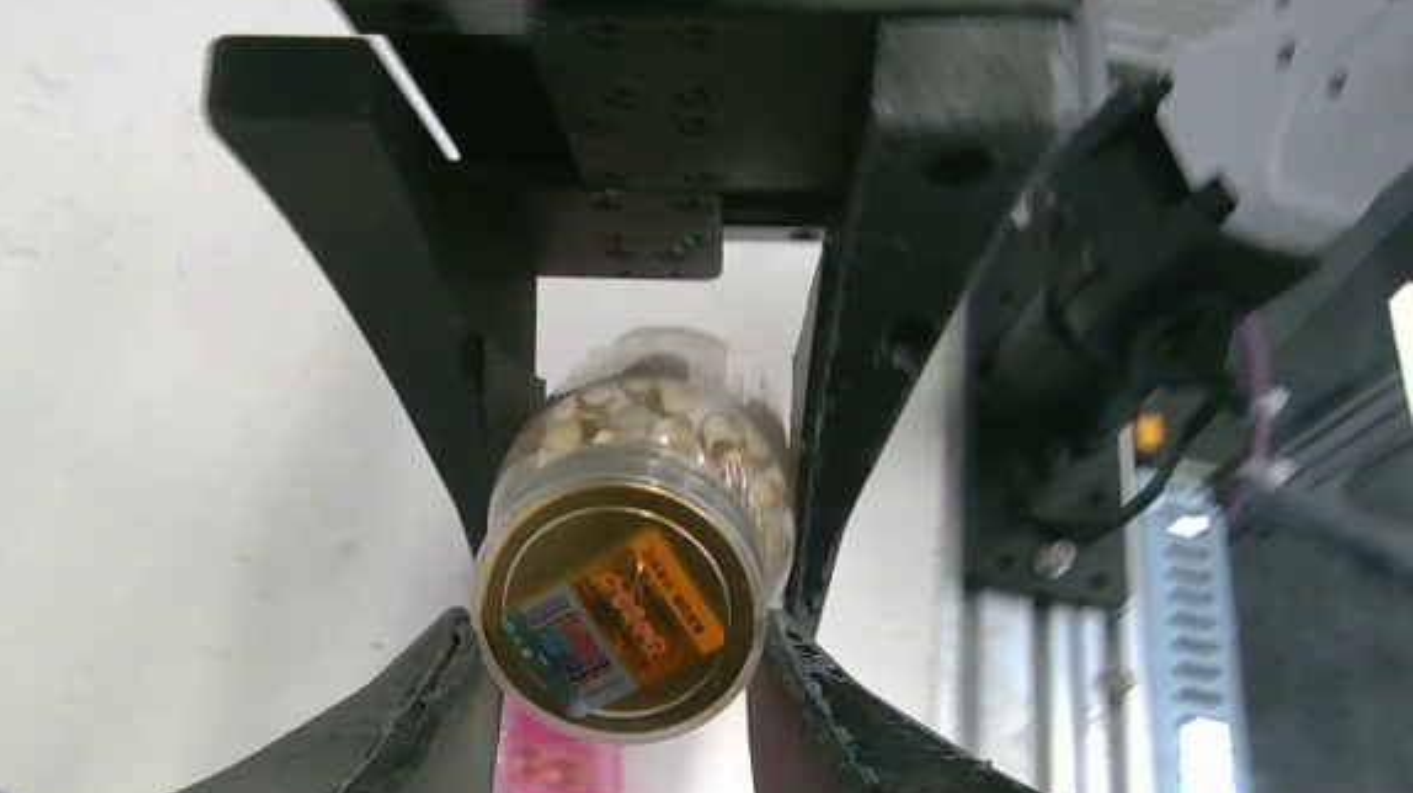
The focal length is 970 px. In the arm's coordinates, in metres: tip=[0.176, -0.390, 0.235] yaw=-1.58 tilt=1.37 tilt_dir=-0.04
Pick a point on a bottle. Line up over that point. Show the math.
Bottle: at (633, 557)
Going straight down, the gripper lands at: (627, 633)
Offset right in the image ≈ -0.003 m
Offset up in the image ≈ 0.000 m
Image right, in the arm's axes = (cos(yaw), sin(yaw)) = (cos(-1.58), sin(-1.58)) = (-0.009, -1.000)
Image up, in the arm's axes = (-sin(yaw), cos(yaw)) = (1.000, -0.009)
Move = offset right · image right + offset up · image up = -0.003 · (-0.009, -1.000) + 0.000 · (1.000, -0.009) = (0.000, 0.003) m
New position = tip + move = (0.176, -0.390) + (0.000, 0.003) = (0.176, -0.387) m
Distance to move = √(0.000² + 0.003²) = 0.003 m
Lined up before the move (within 0.02 m)? 0.003 < 0.02, so yes
